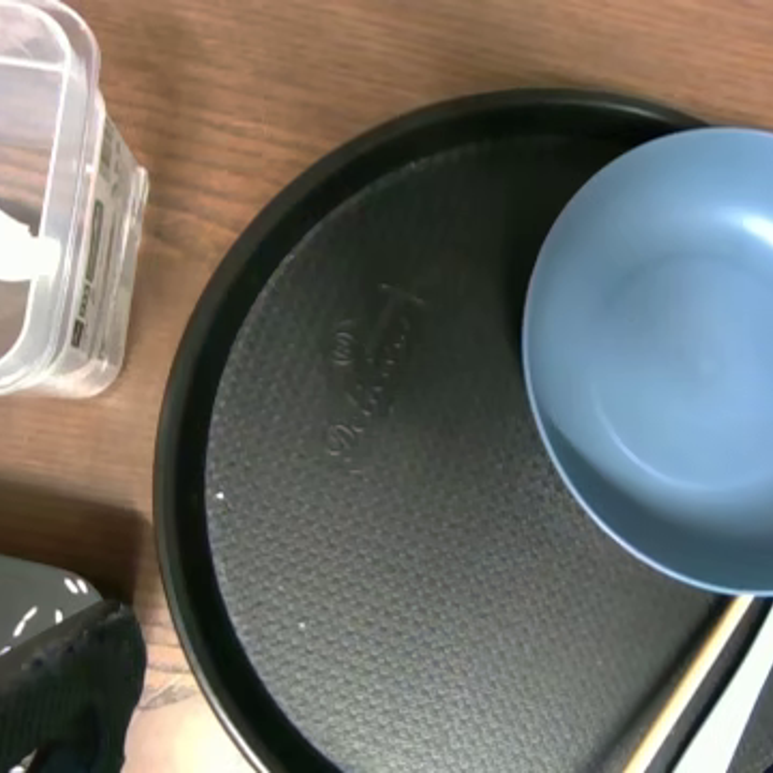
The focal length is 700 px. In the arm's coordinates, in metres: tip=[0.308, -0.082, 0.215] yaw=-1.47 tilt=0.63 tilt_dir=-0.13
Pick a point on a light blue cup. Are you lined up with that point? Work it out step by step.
Light blue cup: pixel (741, 346)
Going straight down, the gripper lands at: (388, 537)
Gap right in the picture ≈ 0.170 m
Gap up in the picture ≈ 0.092 m
Picture right, in the arm's axes = (cos(yaw), sin(yaw)) = (cos(-1.47), sin(-1.47)) = (0.101, -0.995)
Picture up, in the arm's axes = (-sin(yaw), cos(yaw)) = (0.995, 0.101)
Move = gap right × picture right + gap up × picture up = 0.170 × (0.101, -0.995) + 0.092 × (0.995, 0.101) = (0.109, -0.160) m
Target = tip + move = (0.308, -0.082) + (0.109, -0.160) = (0.417, -0.242) m
Distance to move = √(0.109² + (-0.160)²) = 0.194 m
Lined up (within 0.02 m)? 0.194 ≥ 0.02, so no
